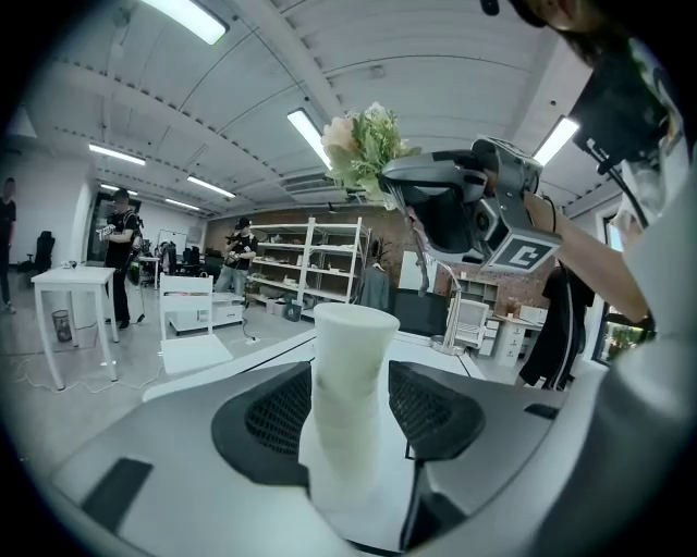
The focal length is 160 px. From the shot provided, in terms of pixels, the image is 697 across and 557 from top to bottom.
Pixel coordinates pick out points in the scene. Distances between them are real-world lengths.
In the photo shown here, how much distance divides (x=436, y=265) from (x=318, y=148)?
225.1cm

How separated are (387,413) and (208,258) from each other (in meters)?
4.944

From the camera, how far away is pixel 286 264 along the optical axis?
127.32 inches

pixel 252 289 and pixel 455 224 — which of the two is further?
pixel 252 289

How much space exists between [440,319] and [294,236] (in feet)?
11.563

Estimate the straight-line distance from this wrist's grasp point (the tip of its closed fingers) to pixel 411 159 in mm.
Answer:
190

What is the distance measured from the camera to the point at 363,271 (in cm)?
309.6

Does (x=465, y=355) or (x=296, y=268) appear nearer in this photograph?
(x=465, y=355)

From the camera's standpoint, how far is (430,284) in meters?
2.275

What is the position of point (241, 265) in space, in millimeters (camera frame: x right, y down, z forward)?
(-1612, -211, 2143)

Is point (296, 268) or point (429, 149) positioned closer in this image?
point (429, 149)

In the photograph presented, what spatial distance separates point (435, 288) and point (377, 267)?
45.03 inches

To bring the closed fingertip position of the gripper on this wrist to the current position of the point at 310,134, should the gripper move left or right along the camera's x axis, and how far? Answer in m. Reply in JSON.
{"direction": "left", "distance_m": 0.459}

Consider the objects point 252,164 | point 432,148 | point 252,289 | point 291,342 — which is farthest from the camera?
point 252,289

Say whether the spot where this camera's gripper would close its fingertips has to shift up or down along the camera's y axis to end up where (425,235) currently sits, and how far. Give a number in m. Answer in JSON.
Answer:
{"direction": "up", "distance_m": 0.103}

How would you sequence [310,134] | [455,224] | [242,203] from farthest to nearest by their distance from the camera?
[242,203] → [310,134] → [455,224]

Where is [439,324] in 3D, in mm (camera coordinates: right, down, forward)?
(704, 356, 1203)

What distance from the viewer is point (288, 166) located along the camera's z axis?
8.899ft

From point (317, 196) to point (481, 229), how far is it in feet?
11.973

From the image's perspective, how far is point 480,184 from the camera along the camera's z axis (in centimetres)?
12.3

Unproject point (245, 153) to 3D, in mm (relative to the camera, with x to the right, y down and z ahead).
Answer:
(-1884, -2261, 2198)

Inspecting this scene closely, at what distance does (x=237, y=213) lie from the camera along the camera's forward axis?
4630 millimetres

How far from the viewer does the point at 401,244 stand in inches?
118.84

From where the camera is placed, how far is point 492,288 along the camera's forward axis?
237.3 cm

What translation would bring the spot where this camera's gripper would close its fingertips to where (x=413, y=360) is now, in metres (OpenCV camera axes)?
(0.184, 0.197, 0.355)

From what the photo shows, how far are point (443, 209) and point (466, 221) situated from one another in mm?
28

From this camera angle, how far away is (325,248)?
2888 millimetres
